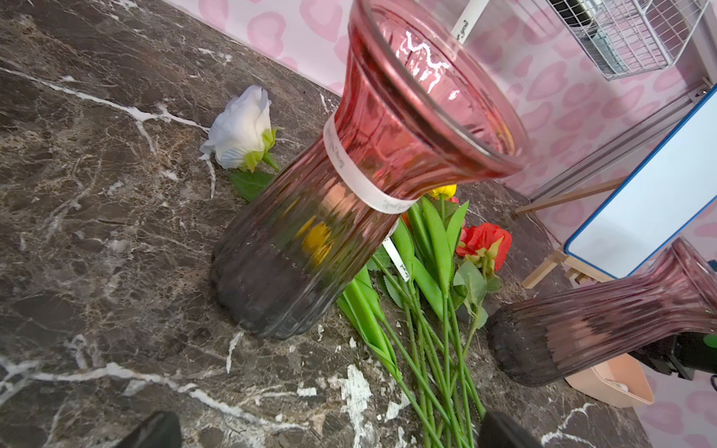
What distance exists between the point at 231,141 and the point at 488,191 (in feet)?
1.925

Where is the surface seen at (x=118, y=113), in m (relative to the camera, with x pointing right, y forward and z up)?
(-0.220, 0.278, 0.094)

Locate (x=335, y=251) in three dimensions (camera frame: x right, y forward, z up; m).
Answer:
(-0.014, 0.182, -0.015)

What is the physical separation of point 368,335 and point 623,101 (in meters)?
0.754

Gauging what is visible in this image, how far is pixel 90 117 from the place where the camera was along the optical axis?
10.22 inches

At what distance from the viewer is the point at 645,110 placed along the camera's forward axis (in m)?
0.760

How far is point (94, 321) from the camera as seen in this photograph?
0.623ft

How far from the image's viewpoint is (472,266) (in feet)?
1.471

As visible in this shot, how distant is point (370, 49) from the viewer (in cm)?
11.3

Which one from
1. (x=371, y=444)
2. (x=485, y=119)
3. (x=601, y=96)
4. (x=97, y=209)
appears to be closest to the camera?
(x=485, y=119)

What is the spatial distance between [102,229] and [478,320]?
1.358 feet

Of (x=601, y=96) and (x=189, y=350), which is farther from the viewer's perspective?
(x=601, y=96)

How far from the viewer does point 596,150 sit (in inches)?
32.55

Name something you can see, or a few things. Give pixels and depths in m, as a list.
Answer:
- white rose [240,131]: 0.279 m

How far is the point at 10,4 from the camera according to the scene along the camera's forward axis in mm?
268

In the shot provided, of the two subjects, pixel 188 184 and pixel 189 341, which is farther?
pixel 188 184

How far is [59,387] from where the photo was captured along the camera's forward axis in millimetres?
164

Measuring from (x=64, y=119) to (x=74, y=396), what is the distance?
20.6 cm
